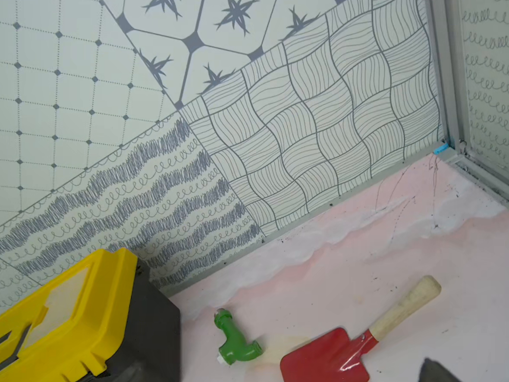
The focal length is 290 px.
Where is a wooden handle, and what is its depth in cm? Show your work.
Location: (426, 291)
Edge pixels: (375, 337), (436, 280)
Span in the image = √((436 - 375)² + (337 - 280)²) = 83 px
Real span ≈ 9.0 cm
Depth = focal length · real span / span in the image = 290 · 9.0 / 83 = 31.4 cm
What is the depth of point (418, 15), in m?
0.43
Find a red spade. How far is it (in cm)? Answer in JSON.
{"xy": [322, 370], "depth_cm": 33.7}
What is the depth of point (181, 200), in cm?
51.4
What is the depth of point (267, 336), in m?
0.42
